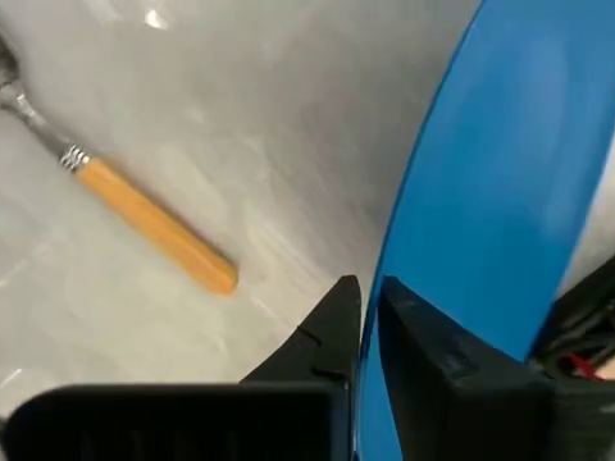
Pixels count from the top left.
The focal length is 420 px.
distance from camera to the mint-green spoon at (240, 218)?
There isn't a mint-green spoon in this view.

Would you say pixel (613, 259) is behind pixel (26, 142), depth-wise, from the camera's view? (Y/N)
Y.

What's the depth to the orange-handled spoon at (154, 231)?
21.2cm.

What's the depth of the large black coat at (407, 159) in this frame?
No large black coat in view, so I can't say.

Please tell me the depth of pixel (370, 99) as seen from the camera.
21.3cm.

